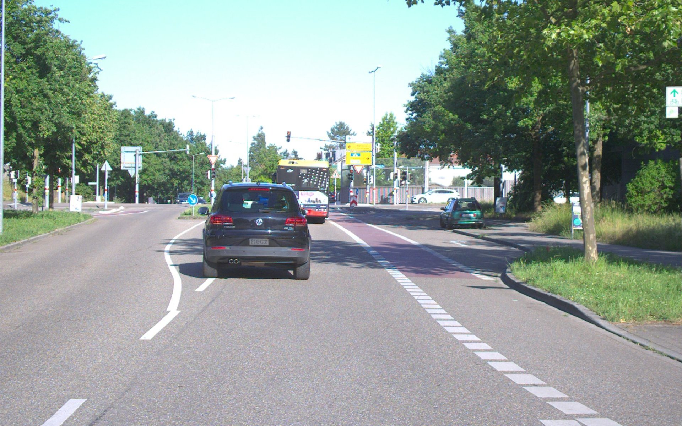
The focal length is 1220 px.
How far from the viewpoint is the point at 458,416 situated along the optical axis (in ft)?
28.2

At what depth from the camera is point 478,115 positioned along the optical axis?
59.5m

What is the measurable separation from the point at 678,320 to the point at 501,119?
38573mm

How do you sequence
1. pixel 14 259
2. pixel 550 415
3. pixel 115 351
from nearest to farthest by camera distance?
pixel 550 415 < pixel 115 351 < pixel 14 259

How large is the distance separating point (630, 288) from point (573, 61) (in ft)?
18.7

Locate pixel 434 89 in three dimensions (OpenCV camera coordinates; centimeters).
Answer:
(600, -735, 7577)

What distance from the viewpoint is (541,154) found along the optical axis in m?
68.8

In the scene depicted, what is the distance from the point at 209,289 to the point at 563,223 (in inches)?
1223

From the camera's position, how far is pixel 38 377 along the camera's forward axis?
1000cm

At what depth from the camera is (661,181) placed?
166ft

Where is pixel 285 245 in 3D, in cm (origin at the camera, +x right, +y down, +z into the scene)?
(-88, 60, 2003)

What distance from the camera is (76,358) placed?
1113 centimetres

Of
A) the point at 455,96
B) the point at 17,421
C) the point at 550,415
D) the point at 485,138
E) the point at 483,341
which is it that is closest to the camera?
the point at 17,421

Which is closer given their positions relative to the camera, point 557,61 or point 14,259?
point 557,61

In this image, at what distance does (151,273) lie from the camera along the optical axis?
22427 mm

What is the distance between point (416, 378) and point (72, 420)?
338 cm

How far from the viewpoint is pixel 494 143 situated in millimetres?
57924

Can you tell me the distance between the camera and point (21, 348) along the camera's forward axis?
12.0 m

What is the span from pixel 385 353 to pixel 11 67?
3295cm

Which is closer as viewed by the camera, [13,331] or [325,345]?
[325,345]

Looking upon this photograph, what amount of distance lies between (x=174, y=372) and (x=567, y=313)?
24.0 feet

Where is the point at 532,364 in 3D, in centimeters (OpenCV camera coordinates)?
(181, 144, 1138)

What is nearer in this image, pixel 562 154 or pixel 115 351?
pixel 115 351
